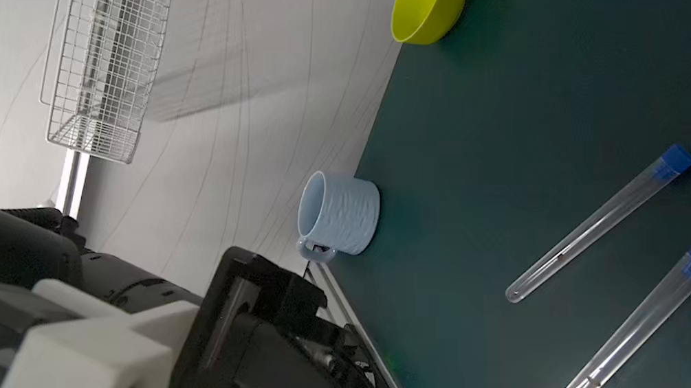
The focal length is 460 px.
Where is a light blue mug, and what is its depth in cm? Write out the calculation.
Position in the image: (341, 200)
Edges: (298, 213), (376, 224)
Span in pixels = √((376 − 298)² + (224 − 213)²) = 79 px
Actual span ≈ 11.2 cm
Distance = focal length × actual span ÷ span in pixels = 460 × 11.2 ÷ 79 = 65.2 cm
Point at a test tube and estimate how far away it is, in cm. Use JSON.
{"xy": [676, 161], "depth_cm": 29.0}
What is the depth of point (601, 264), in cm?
32.8
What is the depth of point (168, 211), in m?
0.705
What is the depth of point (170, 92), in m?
0.648
